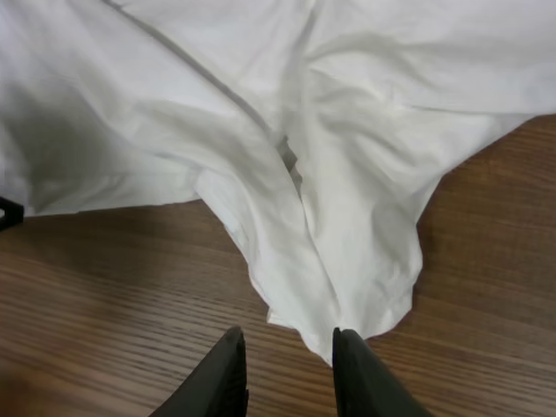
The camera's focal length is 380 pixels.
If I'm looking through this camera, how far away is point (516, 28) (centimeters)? about 22.2 centimeters
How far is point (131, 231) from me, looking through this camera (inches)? about 12.8 inches
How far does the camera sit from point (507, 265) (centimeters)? about 24.4 centimeters
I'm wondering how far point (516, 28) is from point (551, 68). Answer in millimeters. about 33 millimeters
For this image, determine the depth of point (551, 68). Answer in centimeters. about 22.0 centimeters
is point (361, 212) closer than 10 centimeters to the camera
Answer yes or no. no
